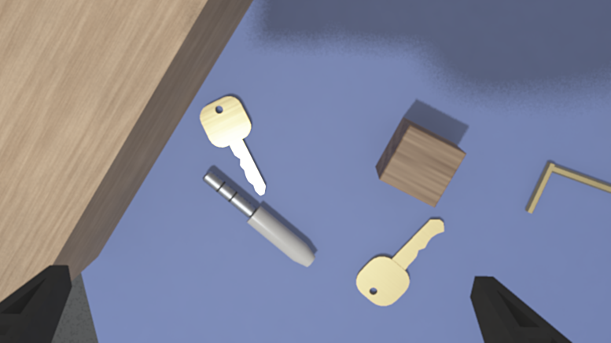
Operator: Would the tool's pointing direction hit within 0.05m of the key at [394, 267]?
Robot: no
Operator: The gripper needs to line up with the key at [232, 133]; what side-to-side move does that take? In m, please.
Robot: 0.022m to the left
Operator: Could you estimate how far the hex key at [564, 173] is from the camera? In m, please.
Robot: 0.268m
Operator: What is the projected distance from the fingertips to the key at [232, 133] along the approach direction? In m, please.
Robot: 0.158m
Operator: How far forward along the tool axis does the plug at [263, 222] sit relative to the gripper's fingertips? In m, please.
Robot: 0.139m
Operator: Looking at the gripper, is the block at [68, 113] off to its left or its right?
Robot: left
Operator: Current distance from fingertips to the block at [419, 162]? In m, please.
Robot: 0.147m
